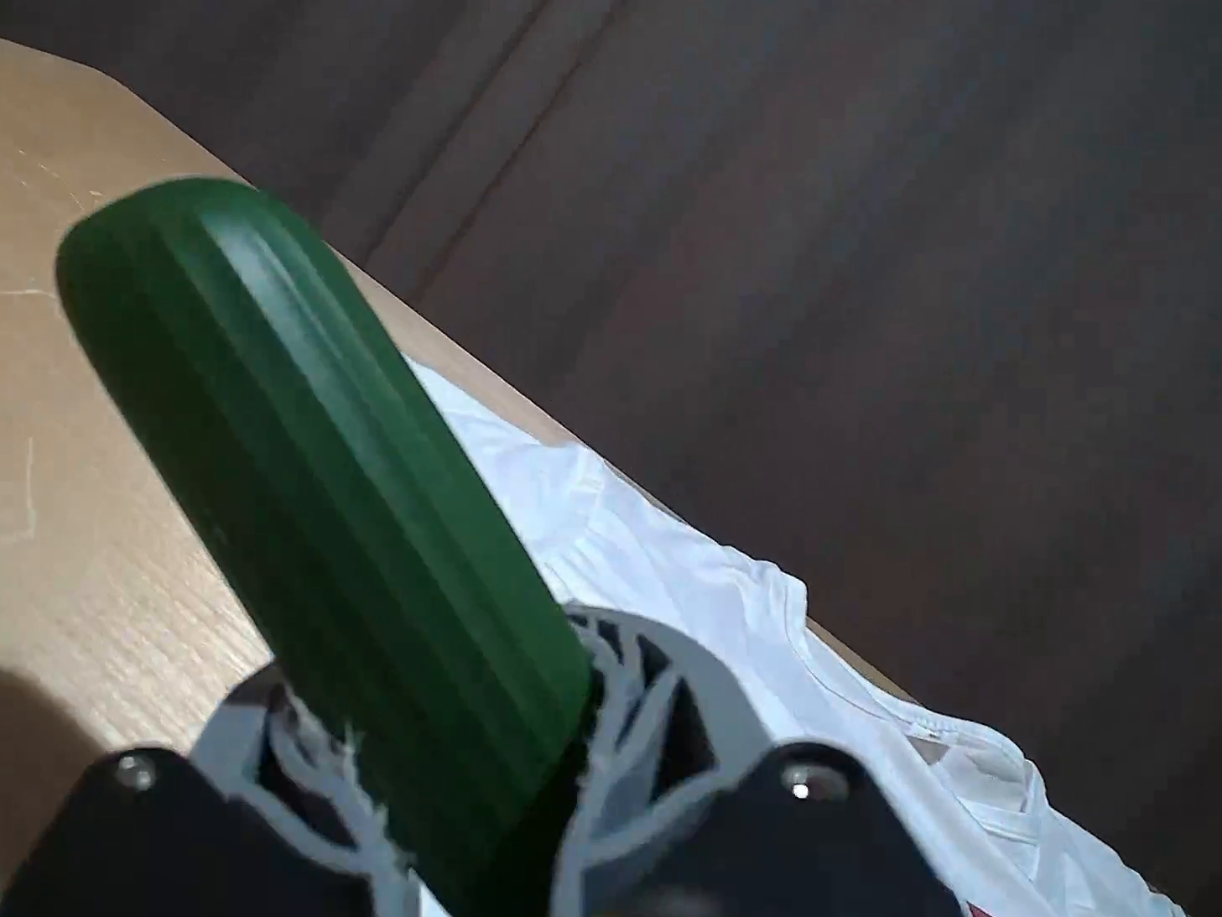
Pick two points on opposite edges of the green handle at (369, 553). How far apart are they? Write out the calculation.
Physical size ≈ 3.0 cm
Edges: (256, 625), (483, 483)
Apparent size = √((483 - 256)² + (625 - 483)²) = 268 px
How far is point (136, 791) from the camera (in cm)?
7.6
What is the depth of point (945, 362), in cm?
98.9
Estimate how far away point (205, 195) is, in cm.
8.5
